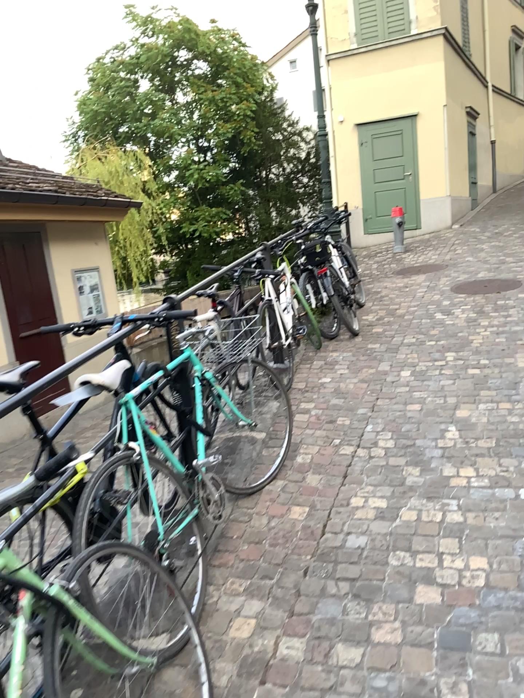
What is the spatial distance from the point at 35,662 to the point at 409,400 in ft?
8.82

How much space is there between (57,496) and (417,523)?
1.49 metres

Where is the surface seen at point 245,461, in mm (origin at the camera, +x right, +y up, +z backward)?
(-95, -620, -3168)

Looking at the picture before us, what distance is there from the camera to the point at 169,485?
2178 millimetres

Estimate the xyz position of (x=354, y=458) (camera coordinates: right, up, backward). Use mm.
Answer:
(494, -599, -3135)

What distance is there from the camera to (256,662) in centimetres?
188

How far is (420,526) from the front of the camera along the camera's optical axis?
2457 mm

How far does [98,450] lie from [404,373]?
9.24 ft

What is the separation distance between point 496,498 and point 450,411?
3.29ft

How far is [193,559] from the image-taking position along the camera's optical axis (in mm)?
2338

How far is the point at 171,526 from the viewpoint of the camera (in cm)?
211

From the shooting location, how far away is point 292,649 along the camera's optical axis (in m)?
1.92

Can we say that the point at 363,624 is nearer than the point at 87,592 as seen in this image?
No

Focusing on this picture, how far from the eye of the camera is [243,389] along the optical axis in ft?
10.2

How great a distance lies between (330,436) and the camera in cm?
343

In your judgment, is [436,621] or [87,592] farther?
[436,621]

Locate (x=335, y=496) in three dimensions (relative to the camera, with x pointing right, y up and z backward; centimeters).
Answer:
(35, -71, -279)

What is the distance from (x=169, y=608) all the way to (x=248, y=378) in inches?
49.0

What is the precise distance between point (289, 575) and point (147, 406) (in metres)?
0.87

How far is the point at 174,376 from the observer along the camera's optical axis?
8.44ft
